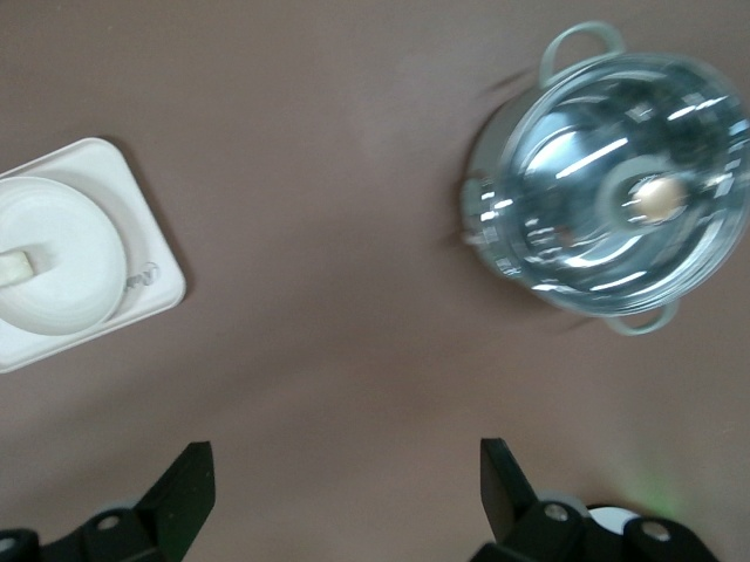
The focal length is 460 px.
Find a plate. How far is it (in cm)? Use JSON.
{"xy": [72, 242], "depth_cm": 55.2}
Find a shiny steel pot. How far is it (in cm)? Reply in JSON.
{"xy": [605, 193], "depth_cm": 39.6}
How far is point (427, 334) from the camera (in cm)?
59.6
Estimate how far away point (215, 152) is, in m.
0.533
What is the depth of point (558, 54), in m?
0.505
